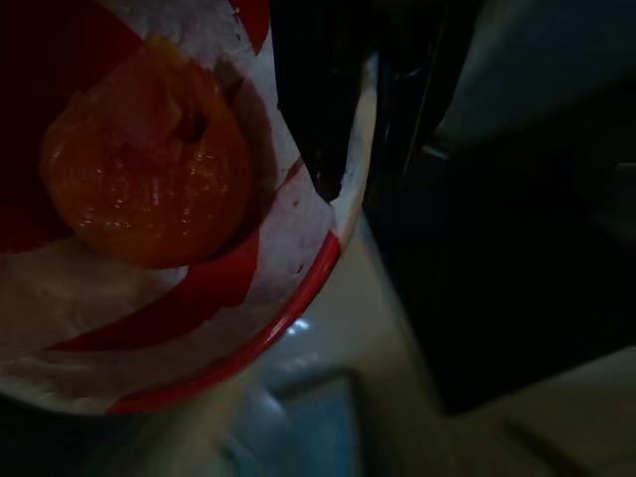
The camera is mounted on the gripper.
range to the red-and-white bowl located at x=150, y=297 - 6.0 inches.
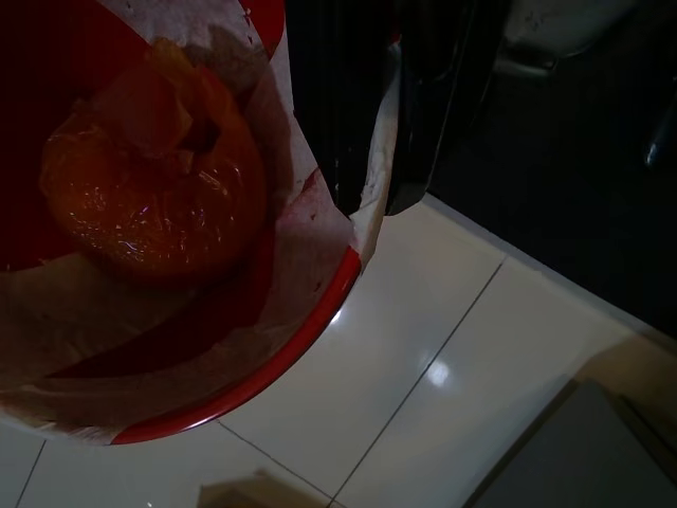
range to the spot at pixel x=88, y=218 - 6.5 inches.
